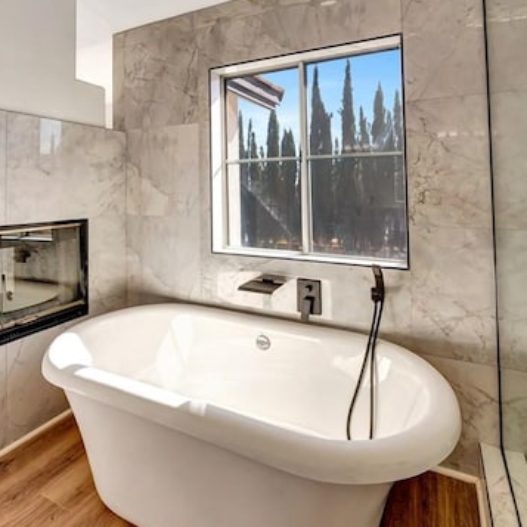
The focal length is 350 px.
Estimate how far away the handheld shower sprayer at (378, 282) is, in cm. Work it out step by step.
Opposite edges: (378, 266), (378, 302)
Physical span ≈ 16.4 cm
Apparent span = 302 - 266 = 36 px
Distance = focal length × physical span / apparent span = 350 × 16.4 / 36 = 159.4 cm
